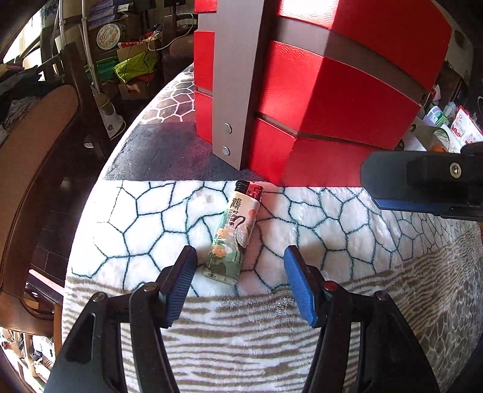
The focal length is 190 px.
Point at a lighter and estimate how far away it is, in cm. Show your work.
Location: (234, 232)
Opposite edges: (219, 227), (250, 236)
Size in pixels = sqrt((250 - 219)**2 + (236 - 227)**2) = 32 px
Physical size ~ 2.2 cm
Distance = focal length * physical size / size in pixels = 190 * 2.2 / 32 = 13.1 cm
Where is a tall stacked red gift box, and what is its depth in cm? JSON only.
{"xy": [332, 105], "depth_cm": 9.6}
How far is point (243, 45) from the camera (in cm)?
8.2
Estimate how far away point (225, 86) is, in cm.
11.3
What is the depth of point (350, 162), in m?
0.142
